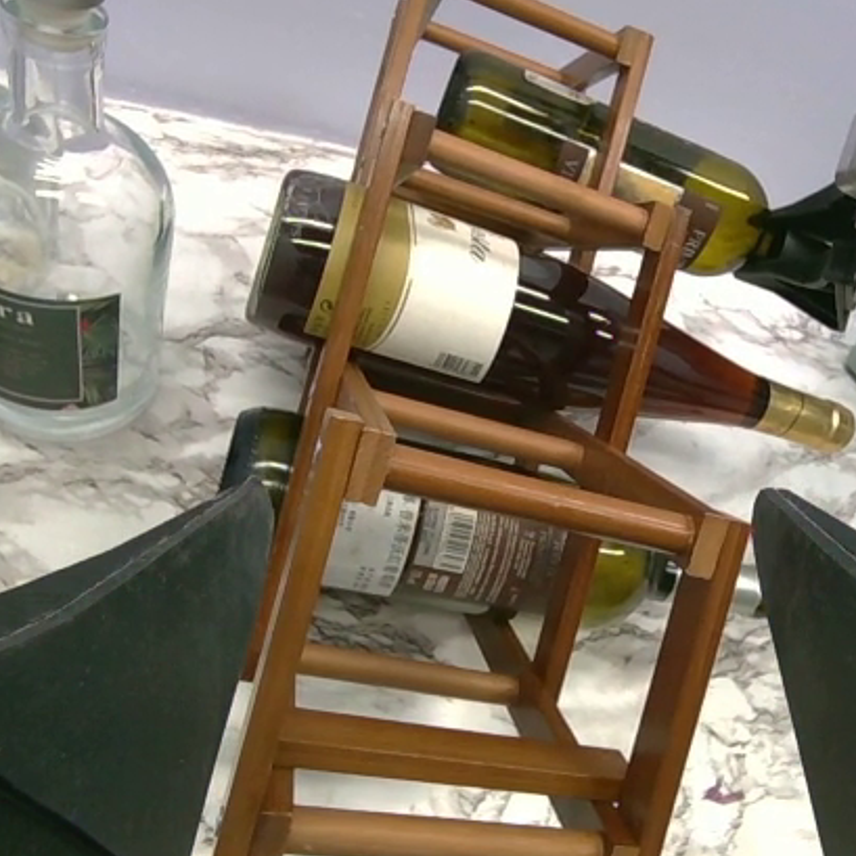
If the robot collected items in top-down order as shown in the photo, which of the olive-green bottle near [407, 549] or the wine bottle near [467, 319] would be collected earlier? the wine bottle
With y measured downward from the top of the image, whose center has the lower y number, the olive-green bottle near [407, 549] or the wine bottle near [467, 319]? the wine bottle
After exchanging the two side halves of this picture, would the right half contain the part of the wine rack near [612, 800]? no
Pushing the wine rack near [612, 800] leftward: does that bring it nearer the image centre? yes
